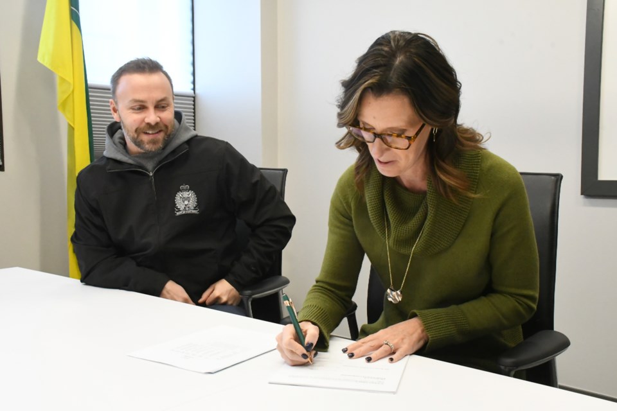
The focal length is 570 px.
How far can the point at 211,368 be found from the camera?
110 centimetres

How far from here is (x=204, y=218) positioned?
2.10m

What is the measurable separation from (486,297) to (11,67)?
2354 millimetres

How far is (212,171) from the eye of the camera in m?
2.15

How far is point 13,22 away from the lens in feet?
8.60

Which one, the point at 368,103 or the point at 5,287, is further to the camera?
the point at 5,287

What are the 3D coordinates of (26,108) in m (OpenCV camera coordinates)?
(-1.33, -0.46, 2.69)

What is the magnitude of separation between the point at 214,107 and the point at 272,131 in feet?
1.40

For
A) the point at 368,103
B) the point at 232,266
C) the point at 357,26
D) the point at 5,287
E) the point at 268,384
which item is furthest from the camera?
the point at 357,26

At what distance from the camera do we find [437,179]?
1.39 m

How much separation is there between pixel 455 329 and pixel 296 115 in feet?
7.86

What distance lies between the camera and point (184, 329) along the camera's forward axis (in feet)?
4.46

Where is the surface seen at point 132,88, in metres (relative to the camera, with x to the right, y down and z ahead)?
(-0.65, -0.43, 2.11)

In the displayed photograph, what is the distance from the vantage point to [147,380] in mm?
1055

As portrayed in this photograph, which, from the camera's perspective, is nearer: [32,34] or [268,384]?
[268,384]

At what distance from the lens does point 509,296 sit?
1372 millimetres

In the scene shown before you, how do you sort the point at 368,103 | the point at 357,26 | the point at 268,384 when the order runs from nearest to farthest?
1. the point at 268,384
2. the point at 368,103
3. the point at 357,26

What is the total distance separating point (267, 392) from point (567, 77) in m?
2.11

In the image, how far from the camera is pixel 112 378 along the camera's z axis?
42.0 inches

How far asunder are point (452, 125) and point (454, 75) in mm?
118

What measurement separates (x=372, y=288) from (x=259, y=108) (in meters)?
1.97

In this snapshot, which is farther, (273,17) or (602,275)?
(273,17)

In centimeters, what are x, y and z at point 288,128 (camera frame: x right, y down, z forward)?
(-13, -48, 355)
